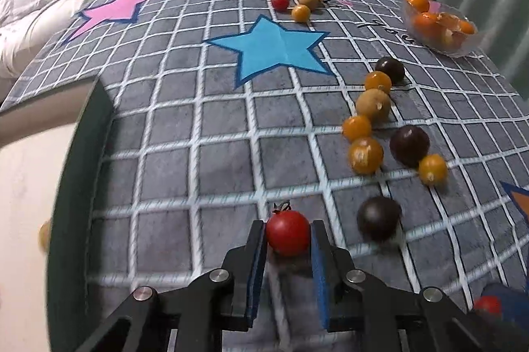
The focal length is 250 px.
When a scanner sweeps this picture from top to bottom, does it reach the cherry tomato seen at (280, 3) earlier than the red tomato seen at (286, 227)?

yes

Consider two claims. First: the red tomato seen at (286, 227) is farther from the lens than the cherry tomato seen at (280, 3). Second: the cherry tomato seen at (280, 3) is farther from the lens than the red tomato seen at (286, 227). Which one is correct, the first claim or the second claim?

the second claim

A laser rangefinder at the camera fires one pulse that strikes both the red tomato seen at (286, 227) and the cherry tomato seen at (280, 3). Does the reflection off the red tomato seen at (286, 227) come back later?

no

